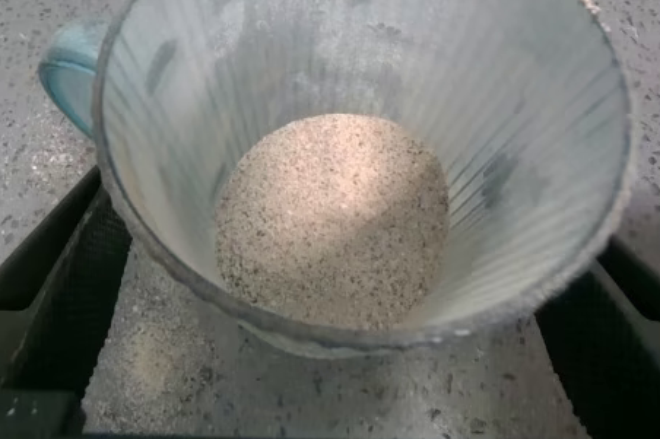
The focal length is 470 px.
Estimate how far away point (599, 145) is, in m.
0.08
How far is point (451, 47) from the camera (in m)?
0.11
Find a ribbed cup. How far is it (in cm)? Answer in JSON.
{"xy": [504, 88], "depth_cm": 10.3}
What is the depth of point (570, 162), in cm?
8.3
